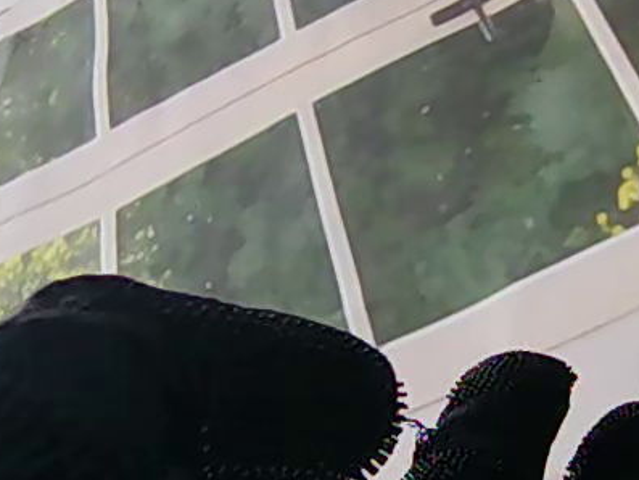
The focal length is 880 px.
Input: Would you say the surface at (2, 91) is behind the surface at (528, 140), depth-wise, from the camera's view?
Output: Yes
Input: Tell me: the surface at (226, 20) or the surface at (588, 240), which is nearer the camera? Use a full sentence.
Output: The surface at (226, 20) and the surface at (588, 240) differ in depth, and the closer of them is the surface at (588, 240).
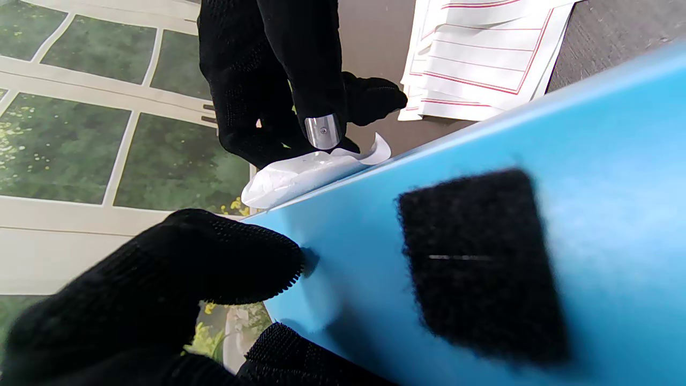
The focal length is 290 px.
Input: Would you say the surface at (496, 298) is behind the surface at (368, 299), depth-wise, from the camera's view?
Output: No
Input: Tell me: the surface at (166, 111) or the surface at (50, 140), which is nearer the camera? Use a full sentence.
Output: The surface at (166, 111) and the surface at (50, 140) differ in depth, and the closer of them is the surface at (50, 140).
